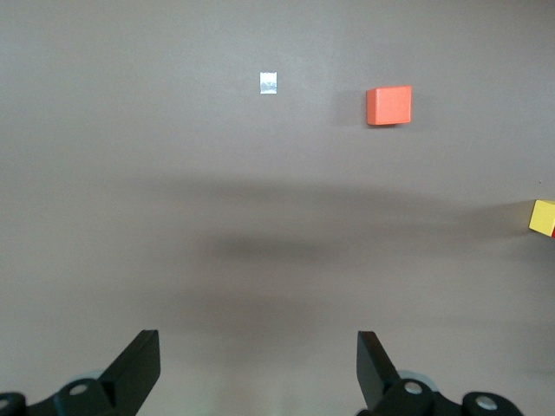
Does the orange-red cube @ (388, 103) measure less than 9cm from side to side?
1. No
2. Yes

2. Yes

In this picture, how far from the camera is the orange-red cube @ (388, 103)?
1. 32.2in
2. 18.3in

2. 18.3in

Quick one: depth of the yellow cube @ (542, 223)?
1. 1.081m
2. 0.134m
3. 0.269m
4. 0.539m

4. 0.539m

